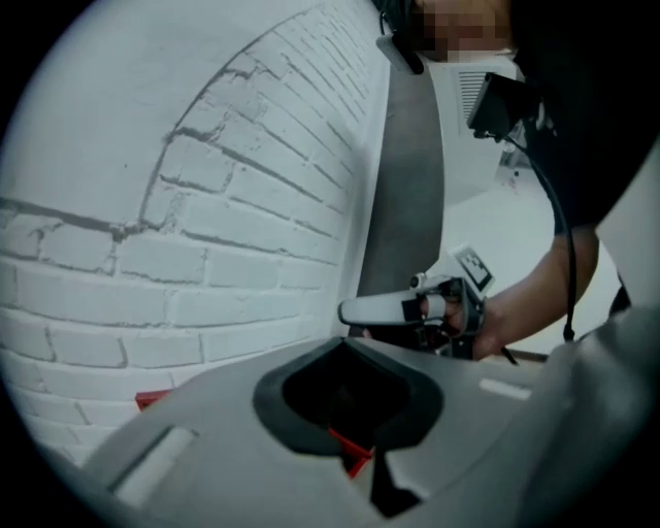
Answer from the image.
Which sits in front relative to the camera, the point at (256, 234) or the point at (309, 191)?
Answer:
The point at (256, 234).
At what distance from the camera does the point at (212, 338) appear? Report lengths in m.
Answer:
0.18 m.
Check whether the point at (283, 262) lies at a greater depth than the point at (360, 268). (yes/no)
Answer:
No.
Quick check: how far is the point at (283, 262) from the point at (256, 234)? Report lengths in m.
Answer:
0.07 m.
